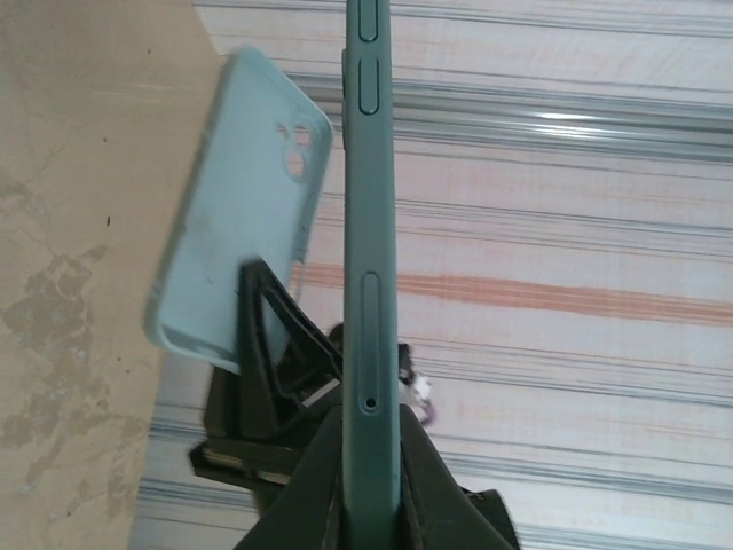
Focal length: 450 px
(1) Estimate the real-world distance between the spot at (572, 71) and the spot at (481, 165). I need it in inches. Tell me briefly.
Solution: Approximately 6.3 inches.
(2) Which is further into the scene, the spot at (692, 221) or the spot at (209, 193)? Answer in a sentence.
Solution: The spot at (692, 221) is the farther one.
(3) Let me know the depth of the spot at (572, 71). I need it in inches. Answer in a sentence.
Solution: The spot at (572, 71) sits about 21.9 inches away.
(4) Please determine how far apart the spot at (273, 470) and the spot at (314, 493) are. I need it in inches. Tell me briefly.
Solution: 5.9 inches or so.
(5) Need depth of the spot at (273, 470) from the camera. I need it in inches. Answer in a sentence.
Solution: I'd say 7.7 inches.
(6) What is the distance between the camera and the spot at (265, 380), in inches? Tell me briefly.
Solution: Looks like 7.9 inches.
